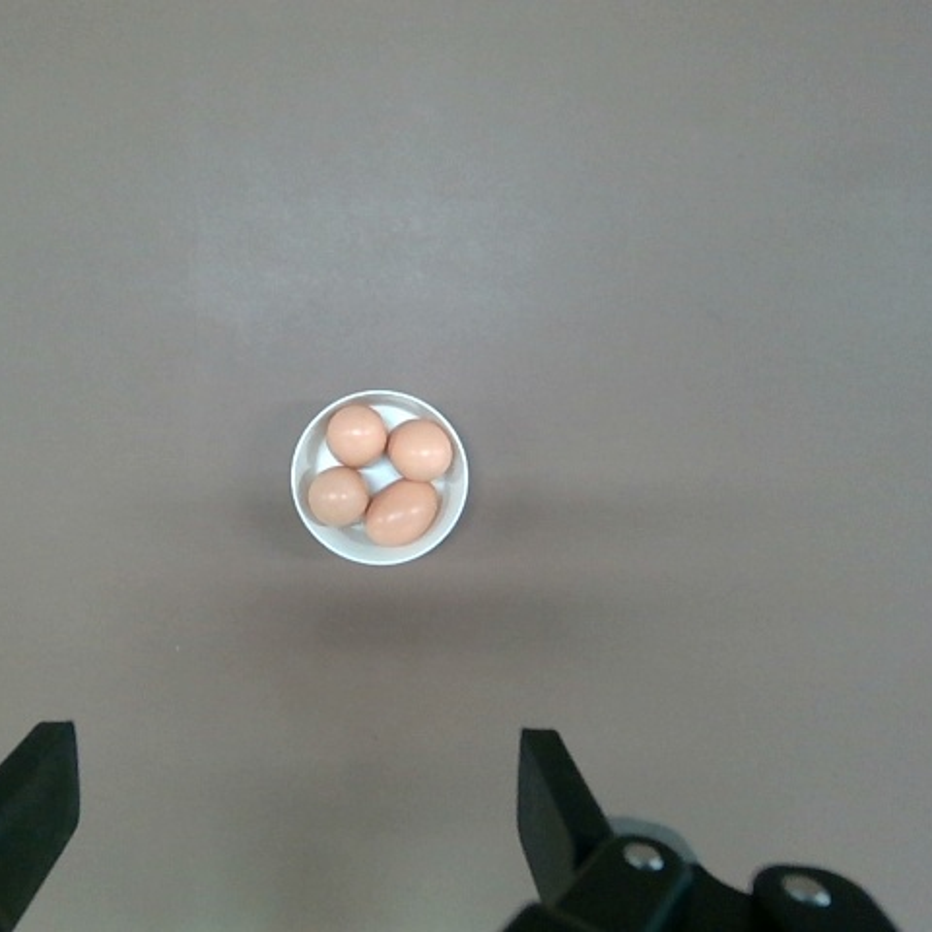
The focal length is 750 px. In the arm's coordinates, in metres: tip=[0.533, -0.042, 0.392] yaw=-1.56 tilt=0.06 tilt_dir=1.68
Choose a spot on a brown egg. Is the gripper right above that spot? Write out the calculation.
Brown egg: pixel (402, 509)
Going straight down, the gripper lands at: (366, 494)
Error right in the picture ~ 0.025 m
Error up in the picture ~ -0.010 m
Picture right, in the arm's axes = (cos(yaw), sin(yaw)) = (cos(-1.56), sin(-1.56)) = (0.011, -1.000)
Picture up, in the arm's axes = (-sin(yaw), cos(yaw)) = (1.000, 0.011)
Move = error right * picture right + error up * picture up = 0.025 * (0.011, -1.000) + (-0.010) * (1.000, 0.011) = (-0.010, -0.025) m
Goal = tip + move = (0.533, -0.042) + (-0.010, -0.025) = (0.523, -0.067) m
Distance to move = sqrt((-0.010)**2 + (-0.025)**2) = 0.027 m
Lined up (within 0.02 m)? 0.027 >= 0.02, so no
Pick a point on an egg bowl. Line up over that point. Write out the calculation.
Egg bowl: pixel (395, 406)
Going straight down, the gripper lands at: (366, 494)
Error right in the picture ~ 0.021 m
Error up in the picture ~ 0.058 m
Picture right, in the arm's axes = (cos(yaw), sin(yaw)) = (cos(-1.56), sin(-1.56)) = (0.011, -1.000)
Picture up, in the arm's axes = (-sin(yaw), cos(yaw)) = (1.000, 0.011)
Move = error right * picture right + error up * picture up = 0.021 * (0.011, -1.000) + 0.058 * (1.000, 0.011) = (0.058, -0.020) m
Goal = tip + move = (0.533, -0.042) + (0.058, -0.020) = (0.591, -0.062) m
Distance to move = sqrt(0.058**2 + (-0.020)**2) = 0.061 m
Lined up to begin with (within 0.02 m)? 0.061 >= 0.02, so no
